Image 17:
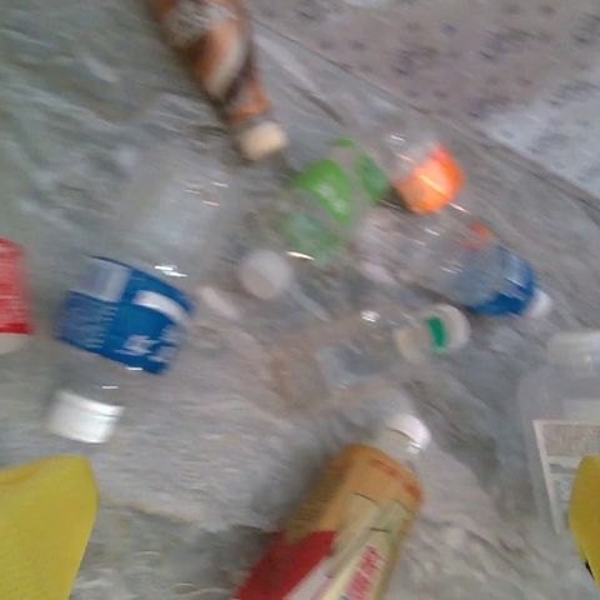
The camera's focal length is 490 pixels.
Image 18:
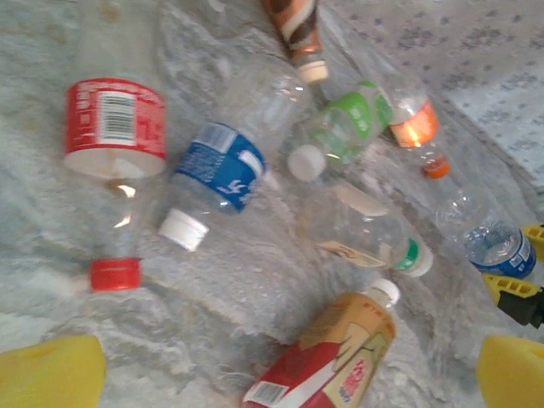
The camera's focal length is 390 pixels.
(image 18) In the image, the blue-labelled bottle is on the right.
